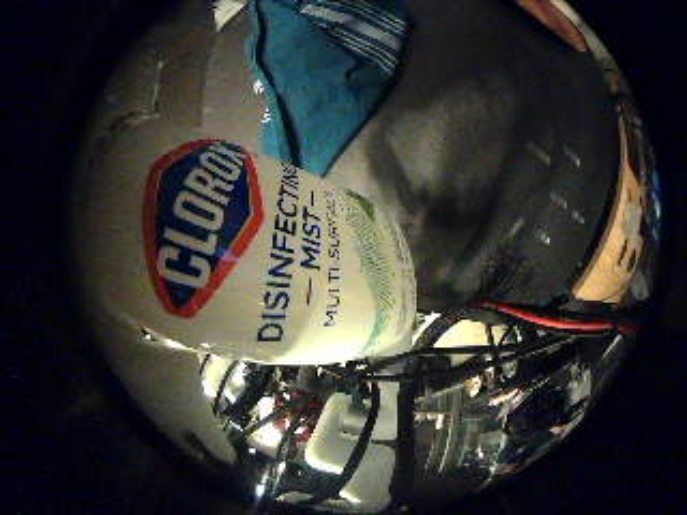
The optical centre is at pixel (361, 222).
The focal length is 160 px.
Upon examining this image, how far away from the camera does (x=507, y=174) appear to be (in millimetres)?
158

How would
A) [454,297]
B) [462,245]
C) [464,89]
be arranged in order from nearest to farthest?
1. [464,89]
2. [462,245]
3. [454,297]

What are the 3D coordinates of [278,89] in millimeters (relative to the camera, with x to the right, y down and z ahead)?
(-124, -180, 170)

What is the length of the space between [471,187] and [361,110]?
166 millimetres

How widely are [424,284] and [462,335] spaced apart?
0.835 m

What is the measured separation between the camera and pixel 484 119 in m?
0.145

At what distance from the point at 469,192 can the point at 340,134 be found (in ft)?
0.597

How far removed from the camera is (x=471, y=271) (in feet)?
0.720

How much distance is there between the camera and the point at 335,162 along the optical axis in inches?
8.55

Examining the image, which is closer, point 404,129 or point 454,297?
point 404,129

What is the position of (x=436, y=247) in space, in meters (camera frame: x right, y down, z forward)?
(0.106, 0.047, 0.223)

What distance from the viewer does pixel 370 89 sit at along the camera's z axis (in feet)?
0.507

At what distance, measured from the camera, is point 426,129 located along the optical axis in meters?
0.172

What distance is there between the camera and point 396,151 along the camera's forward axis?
0.628 feet

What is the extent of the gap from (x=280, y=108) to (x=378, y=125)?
145 millimetres

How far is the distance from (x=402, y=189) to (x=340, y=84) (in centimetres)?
15.5

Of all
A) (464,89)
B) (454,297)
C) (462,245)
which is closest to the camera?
(464,89)

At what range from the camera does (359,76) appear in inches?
5.80

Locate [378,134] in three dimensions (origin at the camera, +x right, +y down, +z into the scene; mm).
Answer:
(17, -104, 189)

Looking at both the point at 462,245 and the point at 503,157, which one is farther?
the point at 462,245

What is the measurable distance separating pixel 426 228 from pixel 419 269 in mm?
73

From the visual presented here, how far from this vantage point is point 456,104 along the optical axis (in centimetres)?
14.9

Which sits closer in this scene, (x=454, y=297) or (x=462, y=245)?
(x=462, y=245)
